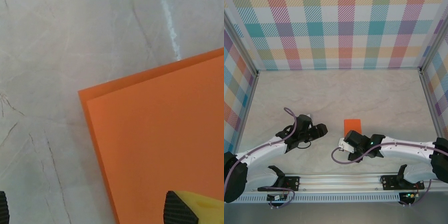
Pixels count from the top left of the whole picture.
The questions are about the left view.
Operator: How much lateral travel brings the tool tip in line with the paper near <199, 159>? Answer in a sentence.
Robot: It comes to 6.5 centimeters right.
Operator: How far must you still advance to be level with the paper near <199, 159>? Tell me briefly.
Robot: Around 5.3 centimeters forward.
